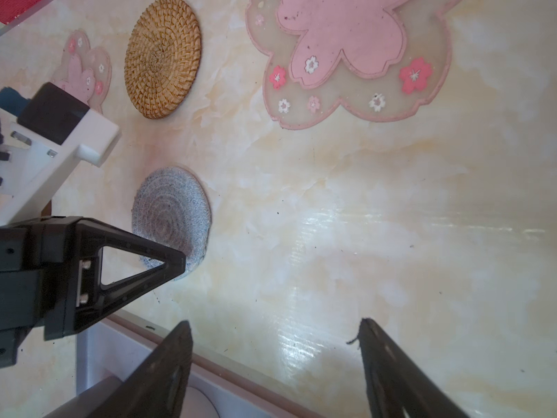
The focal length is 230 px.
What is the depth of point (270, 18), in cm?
18.1
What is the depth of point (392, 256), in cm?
14.6
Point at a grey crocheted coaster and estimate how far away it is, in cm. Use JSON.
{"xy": [171, 205], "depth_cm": 23.2}
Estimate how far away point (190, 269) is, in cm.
21.8
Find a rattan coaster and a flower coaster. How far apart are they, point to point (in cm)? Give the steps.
Rattan coaster: pixel (164, 44), depth ~ 22.8 cm
Flower coaster: pixel (359, 54), depth ~ 15.2 cm
Offset in the image plane ~ 17.2 cm
Depth offset = 22.8 - 15.2 = 7.6 cm
Straight-line distance = sqrt(offset in the image plane**2 + depth offset**2) = sqrt(17.2**2 + 7.6**2) = 18.8 cm
